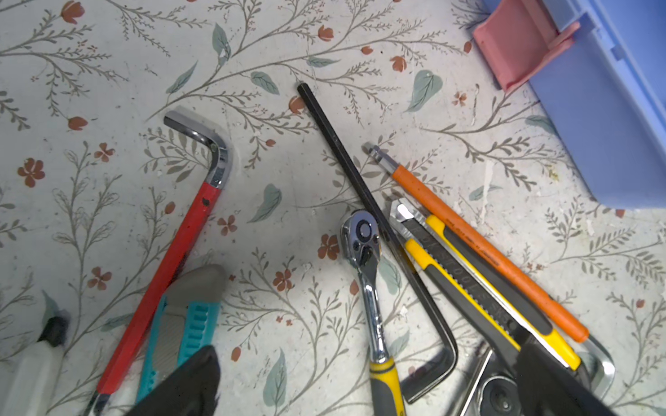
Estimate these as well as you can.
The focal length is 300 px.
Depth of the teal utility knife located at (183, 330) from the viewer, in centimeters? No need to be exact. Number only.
19
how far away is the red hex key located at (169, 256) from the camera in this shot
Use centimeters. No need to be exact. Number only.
20
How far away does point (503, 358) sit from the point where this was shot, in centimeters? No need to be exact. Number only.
18
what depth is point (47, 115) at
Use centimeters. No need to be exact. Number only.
22
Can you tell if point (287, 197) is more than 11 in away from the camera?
no
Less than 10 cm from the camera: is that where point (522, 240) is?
no
